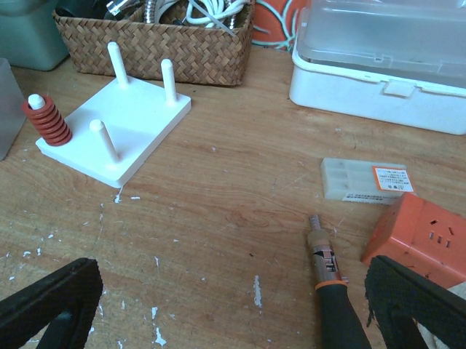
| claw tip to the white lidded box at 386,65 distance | 341 millimeters. |
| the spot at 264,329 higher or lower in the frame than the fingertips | Lower. |
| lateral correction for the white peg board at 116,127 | Left. |
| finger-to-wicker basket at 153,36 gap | 361 millimeters. |
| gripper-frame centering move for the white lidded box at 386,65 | Right: 179 millimeters and up: 36 millimeters. |
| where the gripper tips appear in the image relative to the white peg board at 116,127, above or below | Below. |
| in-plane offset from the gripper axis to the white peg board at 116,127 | Left: 146 millimeters and down: 34 millimeters. |
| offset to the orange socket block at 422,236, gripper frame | Right: 153 millimeters, down: 76 millimeters and forward: 112 millimeters. |
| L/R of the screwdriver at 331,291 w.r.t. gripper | Right. |
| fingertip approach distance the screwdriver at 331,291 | 95 millimeters. |
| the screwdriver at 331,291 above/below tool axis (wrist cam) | Down: 121 millimeters. |
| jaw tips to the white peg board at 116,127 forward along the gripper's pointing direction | 263 millimeters. |
